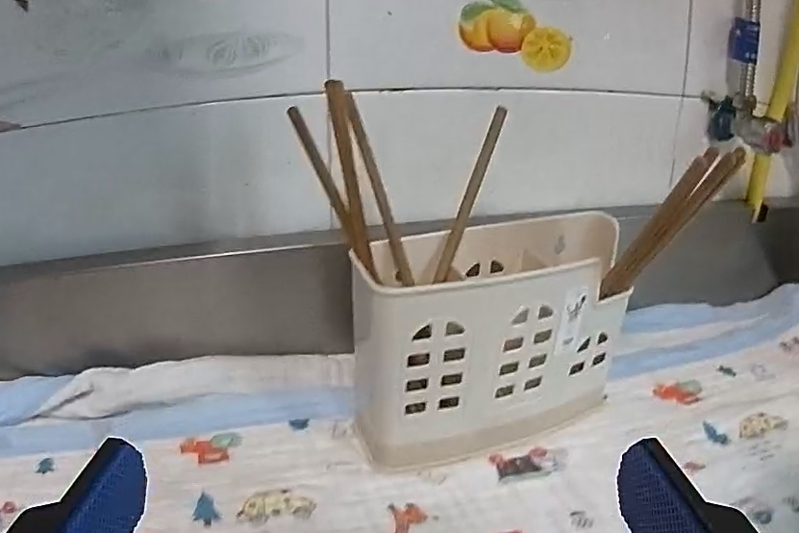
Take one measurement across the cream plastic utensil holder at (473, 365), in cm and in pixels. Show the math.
Actual size ≈ 15.4 cm
Edge pixels: (473, 227), (505, 445)
Size in pixels = sqrt((505 - 473)^2 + (445 - 227)^2) = 220 px
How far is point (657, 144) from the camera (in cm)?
50.3
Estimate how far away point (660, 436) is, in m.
0.405
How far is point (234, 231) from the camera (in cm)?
44.7
